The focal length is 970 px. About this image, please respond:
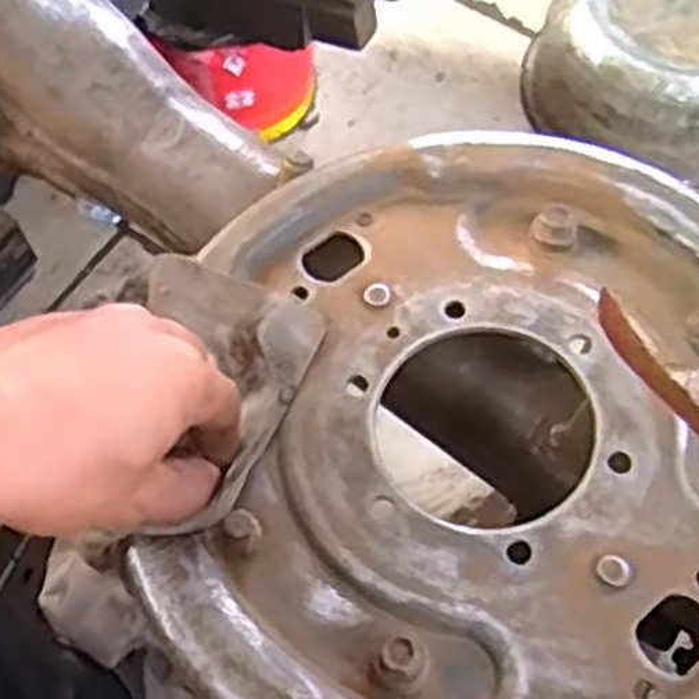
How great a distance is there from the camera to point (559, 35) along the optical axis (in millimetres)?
827

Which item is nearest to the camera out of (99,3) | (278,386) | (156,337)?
(156,337)

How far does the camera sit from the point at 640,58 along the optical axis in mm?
793

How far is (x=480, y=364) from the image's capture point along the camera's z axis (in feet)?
1.481

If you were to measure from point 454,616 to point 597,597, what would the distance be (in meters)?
0.055

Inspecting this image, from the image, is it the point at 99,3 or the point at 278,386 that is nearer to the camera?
the point at 278,386

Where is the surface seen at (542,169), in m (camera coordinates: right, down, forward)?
(0.093, -0.086, 0.462)

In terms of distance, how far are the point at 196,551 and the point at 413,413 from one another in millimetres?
151

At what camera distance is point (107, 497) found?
32.1 cm

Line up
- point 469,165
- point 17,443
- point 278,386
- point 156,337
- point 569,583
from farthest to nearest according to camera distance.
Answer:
point 469,165 → point 278,386 → point 569,583 → point 156,337 → point 17,443

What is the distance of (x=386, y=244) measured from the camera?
0.457m

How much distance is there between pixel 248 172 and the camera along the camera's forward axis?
492mm

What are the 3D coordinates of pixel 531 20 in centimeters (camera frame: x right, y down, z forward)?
(18.3, -33.1, 96.7)

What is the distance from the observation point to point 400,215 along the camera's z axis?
0.466 metres

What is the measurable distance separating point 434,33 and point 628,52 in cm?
22.5

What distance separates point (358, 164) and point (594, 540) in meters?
0.207

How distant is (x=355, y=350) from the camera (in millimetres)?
432

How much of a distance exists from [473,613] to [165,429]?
139 mm

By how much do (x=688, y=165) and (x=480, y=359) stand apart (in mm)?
494

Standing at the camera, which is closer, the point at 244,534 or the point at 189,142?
the point at 244,534

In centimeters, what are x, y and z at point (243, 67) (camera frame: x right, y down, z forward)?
(-8.8, -23.6, 81.2)

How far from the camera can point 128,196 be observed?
0.515 meters

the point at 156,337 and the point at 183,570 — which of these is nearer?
the point at 156,337
